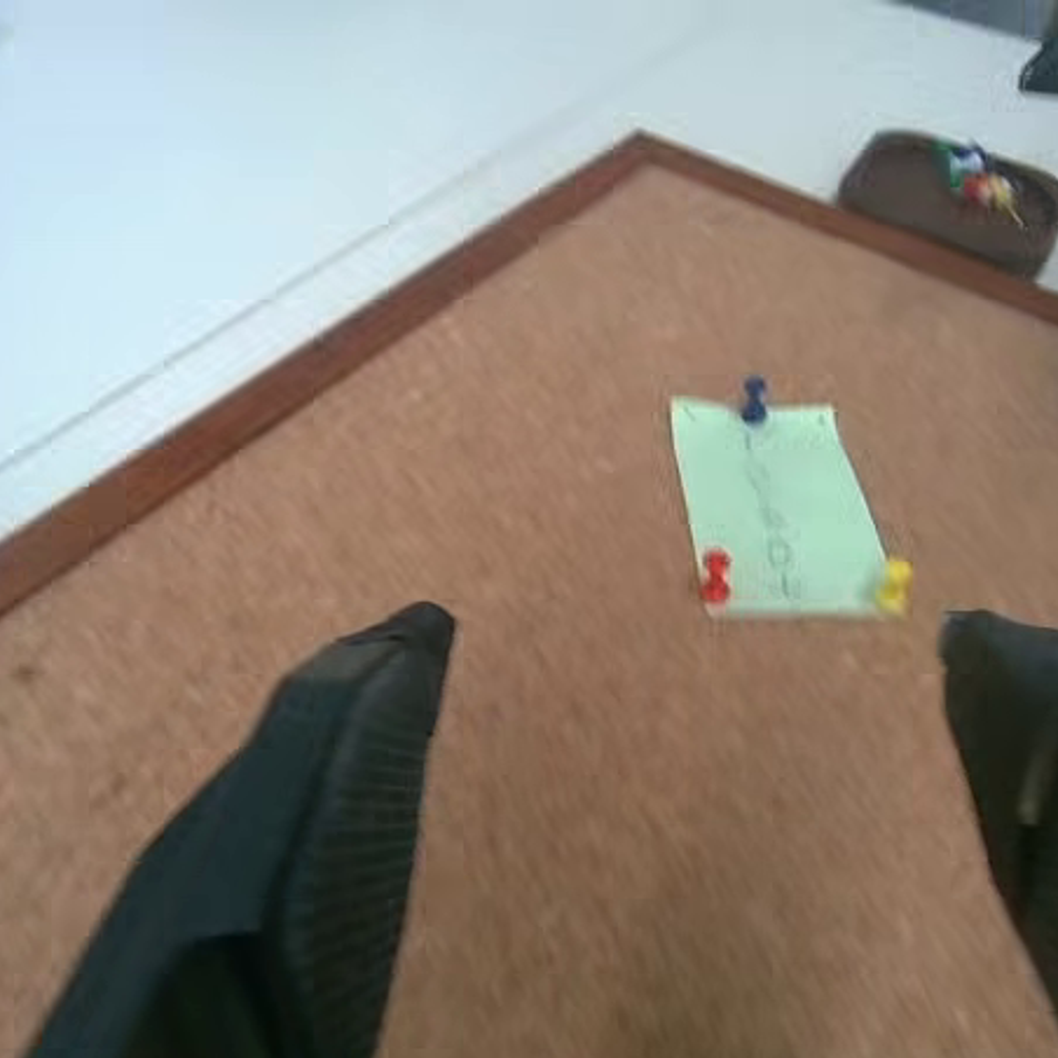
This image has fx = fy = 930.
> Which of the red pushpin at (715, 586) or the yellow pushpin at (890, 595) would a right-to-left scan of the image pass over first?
the yellow pushpin
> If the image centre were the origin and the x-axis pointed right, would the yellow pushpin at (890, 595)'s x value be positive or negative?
positive
